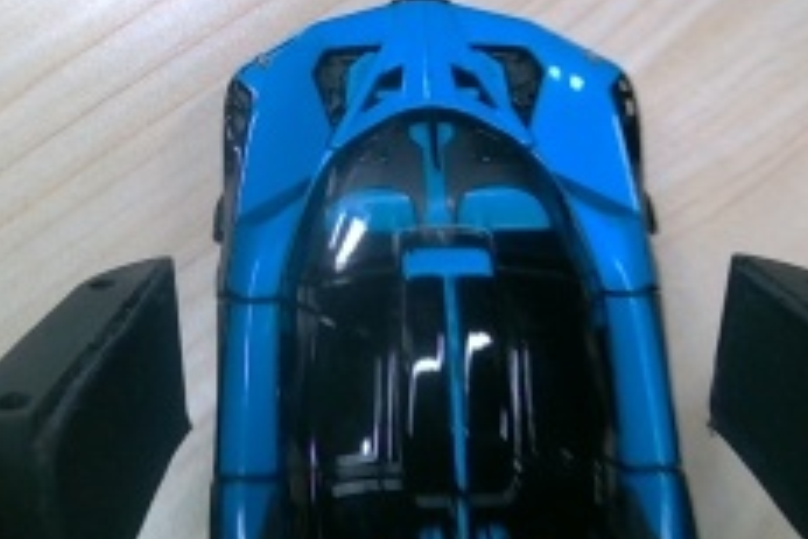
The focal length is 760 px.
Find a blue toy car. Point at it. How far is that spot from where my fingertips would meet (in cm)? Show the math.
Where the fingertips would meet: at (439, 306), depth ≈ 11.4 cm
Blue toy car: at (452, 523), depth ≈ 8.8 cm
Ahead = object depth - fingertip depth = 8.8 - 11.4 = -2.6 cm
Right of the fingertips ≈ -0.1 cm
Down from the fingertips ≈ 2.3 cm
Total distance = √(ahead² + right² + down²) = √((-2.6)² + (-0.1)² + 2.3²) = 3.5 cm
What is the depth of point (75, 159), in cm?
14.8
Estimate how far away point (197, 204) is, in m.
0.143
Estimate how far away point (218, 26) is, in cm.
16.0
